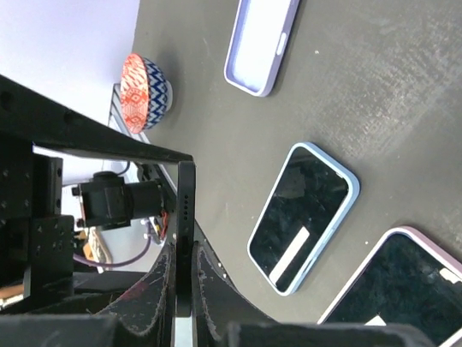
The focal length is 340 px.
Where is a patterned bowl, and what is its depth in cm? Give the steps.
Pixel: (146, 92)
Endpoints: (146, 59), (146, 128)
Span in the image = 128 - 59 = 69 px
Physical span ≈ 9.6 cm
Distance = focal length * physical span / span in the image = 340 * 9.6 / 69 = 47.3 cm
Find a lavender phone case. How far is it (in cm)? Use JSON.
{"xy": [264, 20], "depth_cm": 33.3}
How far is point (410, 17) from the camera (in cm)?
22.5
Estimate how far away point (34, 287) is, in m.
0.182
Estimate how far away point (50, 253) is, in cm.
19.6
